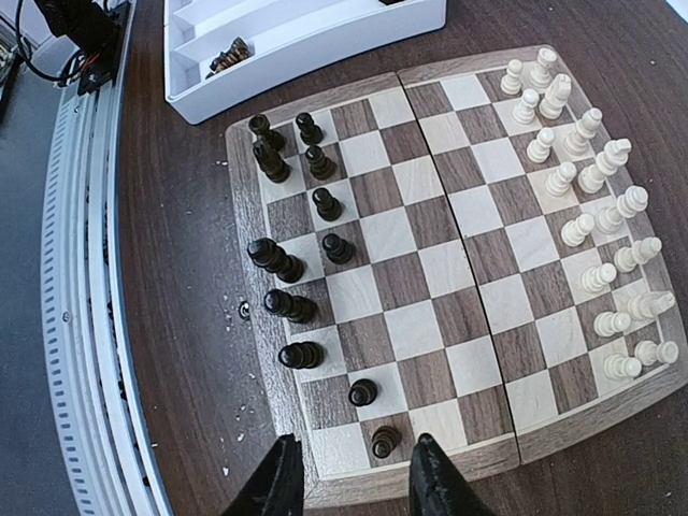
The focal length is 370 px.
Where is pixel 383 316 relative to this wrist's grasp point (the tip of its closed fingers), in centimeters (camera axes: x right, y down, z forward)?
(1.8, -1.8, 12.3)

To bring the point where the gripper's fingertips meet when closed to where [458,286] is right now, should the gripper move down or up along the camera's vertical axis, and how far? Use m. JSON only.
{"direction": "up", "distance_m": 0.036}

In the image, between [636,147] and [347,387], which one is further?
[636,147]

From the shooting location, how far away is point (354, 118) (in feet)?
0.828

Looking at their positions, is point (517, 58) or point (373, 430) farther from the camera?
point (517, 58)

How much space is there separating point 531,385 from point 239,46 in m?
0.372

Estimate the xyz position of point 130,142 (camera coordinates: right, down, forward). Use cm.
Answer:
(-23.1, -11.9, 32.6)

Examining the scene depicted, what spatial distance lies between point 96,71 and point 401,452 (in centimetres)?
55.0

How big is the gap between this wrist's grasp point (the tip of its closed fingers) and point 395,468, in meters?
0.124

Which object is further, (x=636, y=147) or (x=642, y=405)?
(x=636, y=147)

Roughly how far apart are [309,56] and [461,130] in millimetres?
150

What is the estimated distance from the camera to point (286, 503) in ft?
0.235

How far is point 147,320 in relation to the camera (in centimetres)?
27.0

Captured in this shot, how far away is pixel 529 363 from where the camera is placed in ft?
0.630

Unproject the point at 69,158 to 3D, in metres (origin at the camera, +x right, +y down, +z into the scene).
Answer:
(-0.338, -0.117, 0.341)

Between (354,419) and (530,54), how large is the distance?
30.5 cm

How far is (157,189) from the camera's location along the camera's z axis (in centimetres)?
30.1

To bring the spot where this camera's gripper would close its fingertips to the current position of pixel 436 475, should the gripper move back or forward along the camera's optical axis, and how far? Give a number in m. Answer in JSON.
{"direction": "back", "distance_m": 0.024}

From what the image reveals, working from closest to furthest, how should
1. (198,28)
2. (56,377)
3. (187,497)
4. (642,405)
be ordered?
(642,405), (187,497), (56,377), (198,28)

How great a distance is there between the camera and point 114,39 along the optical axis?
37.9cm

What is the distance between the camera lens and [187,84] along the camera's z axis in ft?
0.999

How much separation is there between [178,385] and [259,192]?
16.1 centimetres

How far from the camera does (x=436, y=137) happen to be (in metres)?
0.238

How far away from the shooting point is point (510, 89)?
0.769 feet

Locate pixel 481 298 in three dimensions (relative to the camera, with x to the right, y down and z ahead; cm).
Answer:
(7.8, 2.6, 20.8)

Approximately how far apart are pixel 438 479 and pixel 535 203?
0.198 metres

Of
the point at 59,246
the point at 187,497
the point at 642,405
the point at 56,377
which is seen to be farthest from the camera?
the point at 59,246
